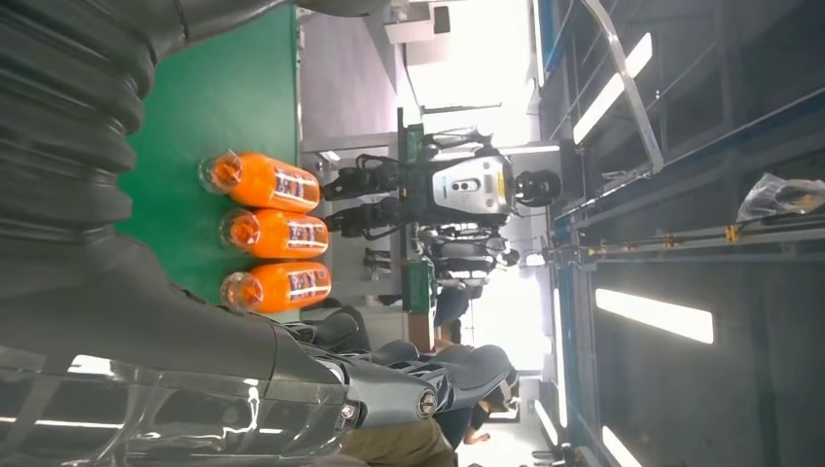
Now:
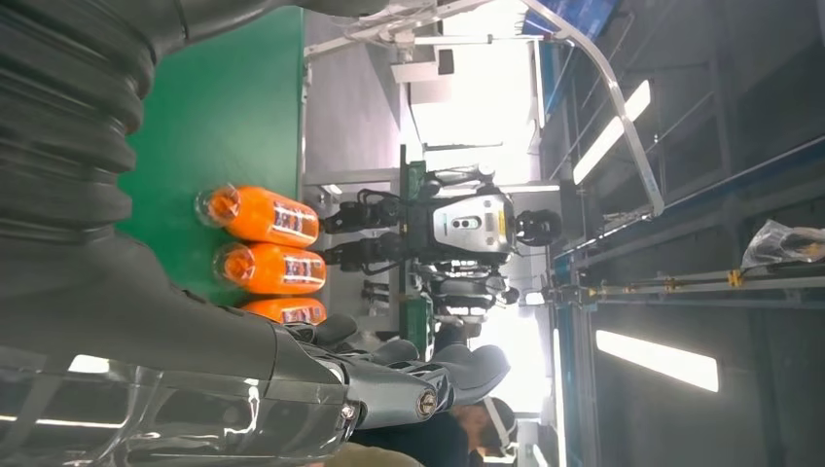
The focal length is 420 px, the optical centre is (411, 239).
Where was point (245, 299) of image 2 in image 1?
[252, 263]
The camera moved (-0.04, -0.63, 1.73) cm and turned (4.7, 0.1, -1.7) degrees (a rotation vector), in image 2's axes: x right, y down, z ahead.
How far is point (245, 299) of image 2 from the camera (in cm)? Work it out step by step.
Match in image 1: (252, 263)
Lens distortion: small
With the camera's turn undone = (252, 263) rotated by (-4.7, -0.1, 1.7) degrees = (249, 293)
Parallax in y = 293 - 299 = -6 px, too small to triangulate
Depth by eye ~ 61.8 cm
